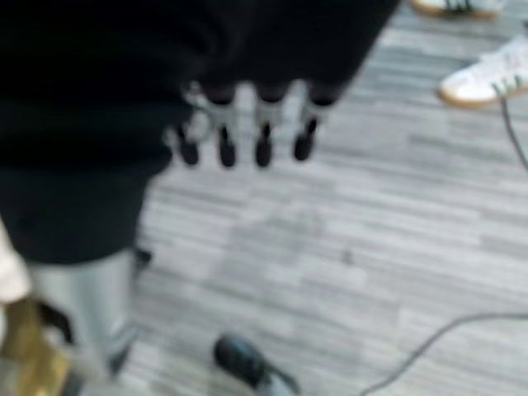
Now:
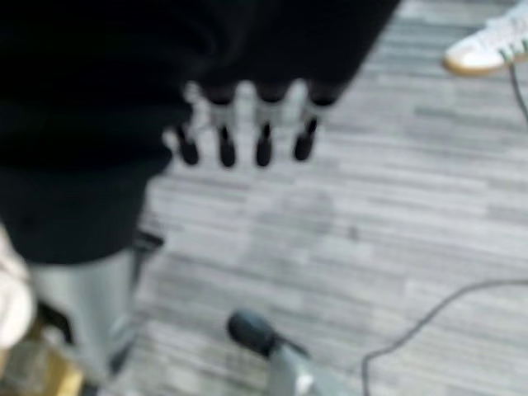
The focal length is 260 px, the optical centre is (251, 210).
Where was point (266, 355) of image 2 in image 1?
[254, 385]
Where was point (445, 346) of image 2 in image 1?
[438, 380]
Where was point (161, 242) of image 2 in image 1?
[149, 257]
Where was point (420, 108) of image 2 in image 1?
[415, 136]
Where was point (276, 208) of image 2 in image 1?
[270, 227]
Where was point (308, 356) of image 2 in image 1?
[297, 388]
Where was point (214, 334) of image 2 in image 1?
[200, 358]
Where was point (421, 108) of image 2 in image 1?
[416, 136]
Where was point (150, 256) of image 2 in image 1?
[136, 271]
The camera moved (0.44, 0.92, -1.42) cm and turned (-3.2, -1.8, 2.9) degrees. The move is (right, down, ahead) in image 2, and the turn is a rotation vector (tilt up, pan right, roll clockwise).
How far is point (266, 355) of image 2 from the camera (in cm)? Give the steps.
Match in image 1: (254, 385)
Lens distortion: small
With the camera's turn undone = (254, 385) rotated by (3.2, 1.8, -2.9) degrees = (270, 364)
Shift in y = 364 − 355 = 9 px, too small to triangulate
Depth by eye ≈ 52.5 cm
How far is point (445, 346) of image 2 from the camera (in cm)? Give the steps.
Match in image 1: (438, 380)
Lens distortion: small
With the camera's turn undone = (438, 380) rotated by (3.2, 1.8, -2.9) degrees = (452, 354)
Shift in y = 354 − 346 = 8 px, too small to triangulate
Depth by eye ≈ 51.0 cm
